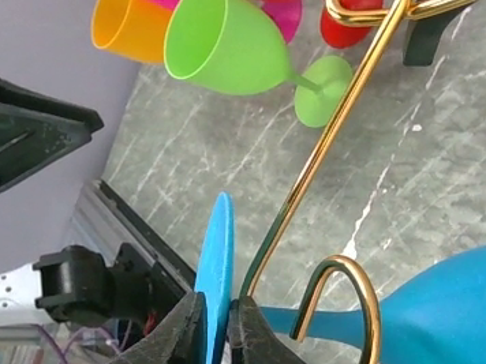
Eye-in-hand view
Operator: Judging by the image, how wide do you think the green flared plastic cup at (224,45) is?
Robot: Side to side, the width of the green flared plastic cup at (224,45) is about 7.5 cm.
